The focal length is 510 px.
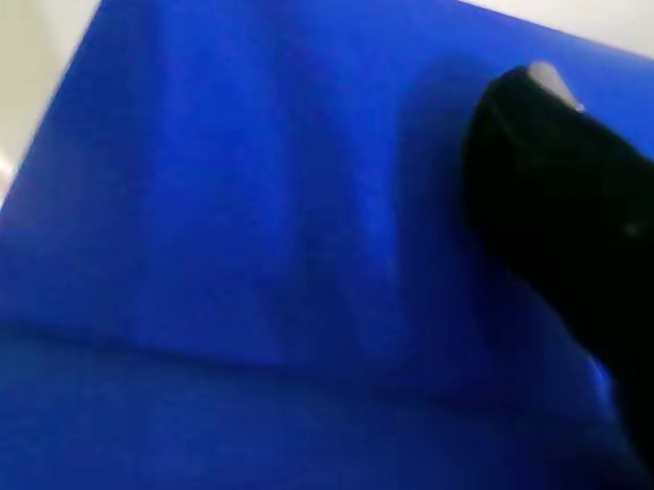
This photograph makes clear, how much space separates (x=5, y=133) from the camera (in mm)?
215

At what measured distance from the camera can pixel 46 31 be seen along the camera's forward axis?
0.190 m

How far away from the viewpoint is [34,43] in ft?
0.643

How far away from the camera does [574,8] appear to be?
0.405 ft

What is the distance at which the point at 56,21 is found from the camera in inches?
7.19
